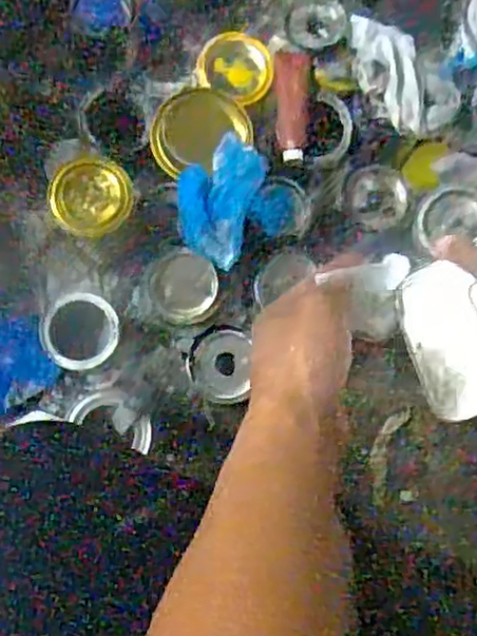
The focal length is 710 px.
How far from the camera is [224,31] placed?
2.412 ft

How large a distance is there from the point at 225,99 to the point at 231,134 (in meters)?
0.04

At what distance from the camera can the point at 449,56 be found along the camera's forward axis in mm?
692

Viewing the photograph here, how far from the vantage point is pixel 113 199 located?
640 mm

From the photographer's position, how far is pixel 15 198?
0.70 metres

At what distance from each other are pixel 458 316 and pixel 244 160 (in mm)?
309

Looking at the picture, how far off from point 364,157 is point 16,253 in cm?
35.6

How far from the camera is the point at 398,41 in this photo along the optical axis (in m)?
0.66

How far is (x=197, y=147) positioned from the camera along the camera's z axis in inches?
27.12

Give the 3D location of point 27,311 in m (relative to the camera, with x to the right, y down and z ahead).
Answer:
(-0.216, -0.007, 0.723)

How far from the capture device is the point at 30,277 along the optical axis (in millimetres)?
721

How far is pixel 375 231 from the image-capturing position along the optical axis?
721mm

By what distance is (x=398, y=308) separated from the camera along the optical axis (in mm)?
490

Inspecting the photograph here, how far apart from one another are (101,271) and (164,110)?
0.17 meters

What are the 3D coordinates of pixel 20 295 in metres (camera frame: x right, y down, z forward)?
(-0.223, -0.023, 0.719)

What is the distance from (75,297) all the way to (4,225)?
4.19 inches

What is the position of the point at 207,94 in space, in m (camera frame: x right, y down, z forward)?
(-0.031, -0.215, 0.699)

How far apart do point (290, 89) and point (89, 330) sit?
0.31m
